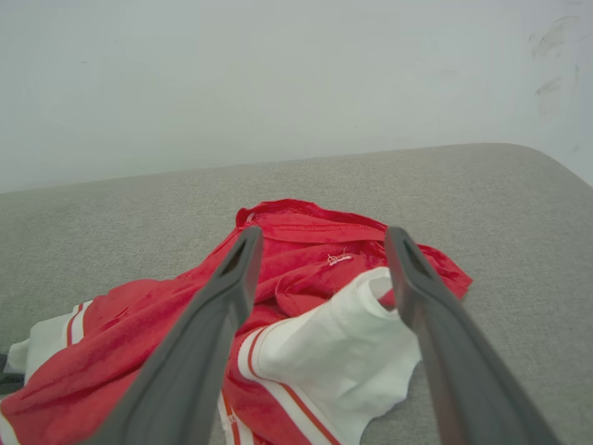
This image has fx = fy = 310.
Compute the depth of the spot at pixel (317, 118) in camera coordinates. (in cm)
59.3
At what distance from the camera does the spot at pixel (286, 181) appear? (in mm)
418
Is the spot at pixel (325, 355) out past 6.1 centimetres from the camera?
Yes.
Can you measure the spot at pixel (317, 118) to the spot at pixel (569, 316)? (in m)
0.496
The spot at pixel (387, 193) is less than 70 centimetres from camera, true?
Yes.
